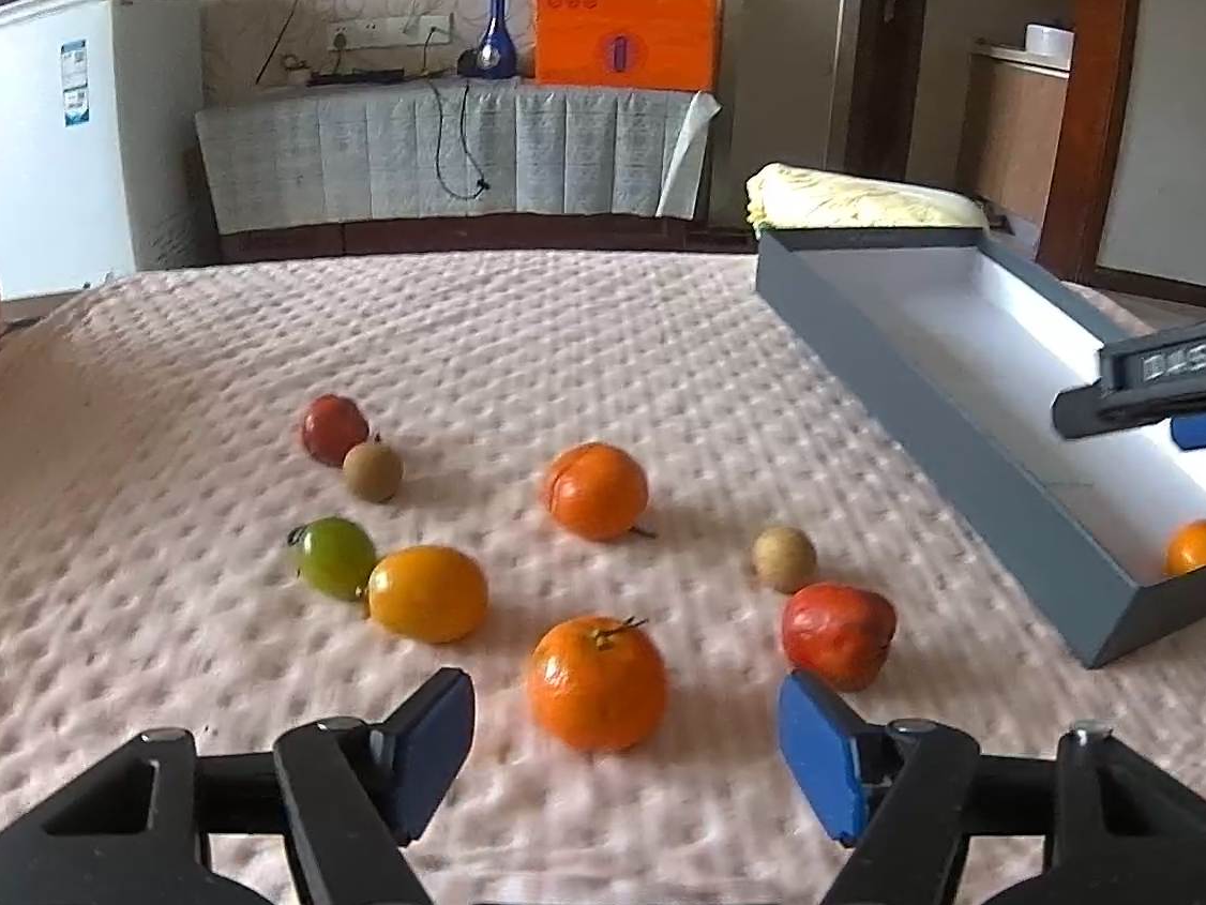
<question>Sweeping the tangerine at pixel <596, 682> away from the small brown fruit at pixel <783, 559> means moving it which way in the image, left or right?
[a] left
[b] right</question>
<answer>a</answer>
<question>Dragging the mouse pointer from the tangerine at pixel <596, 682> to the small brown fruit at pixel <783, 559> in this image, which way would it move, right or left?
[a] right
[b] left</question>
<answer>a</answer>
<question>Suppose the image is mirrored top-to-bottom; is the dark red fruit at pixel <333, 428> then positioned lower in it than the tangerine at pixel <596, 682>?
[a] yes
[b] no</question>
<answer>a</answer>
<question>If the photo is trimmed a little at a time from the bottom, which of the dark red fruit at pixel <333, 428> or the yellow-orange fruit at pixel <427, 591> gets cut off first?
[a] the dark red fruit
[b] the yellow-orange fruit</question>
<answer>b</answer>
